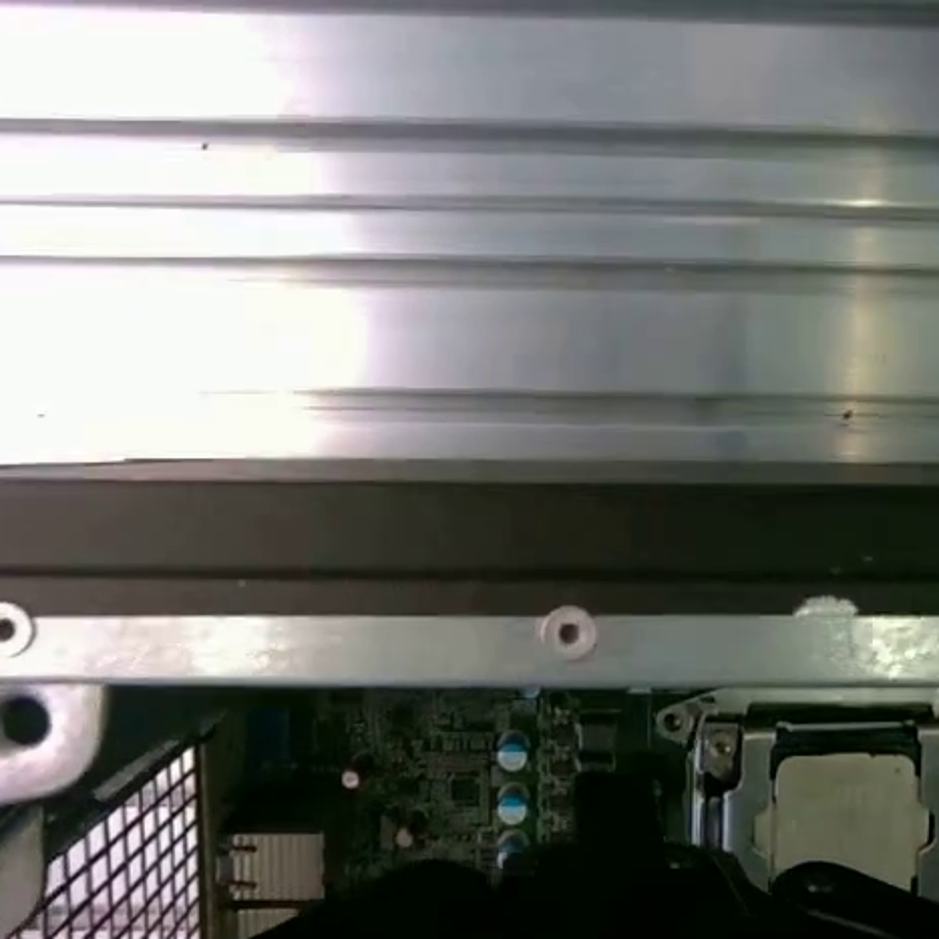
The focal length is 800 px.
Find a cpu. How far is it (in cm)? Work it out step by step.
Location: (849, 811)
Endpoints: (771, 806), (927, 824)
Size in the image = √((927 − 771)² + (824 − 806)²) = 157 px
Physical size ≈ 4.4 cm
Distance = focal length × physical size / size in the image = 800 × 4.4 / 157 = 22.4 cm
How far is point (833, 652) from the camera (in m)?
0.072
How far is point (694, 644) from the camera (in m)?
0.071
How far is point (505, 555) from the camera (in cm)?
7.0
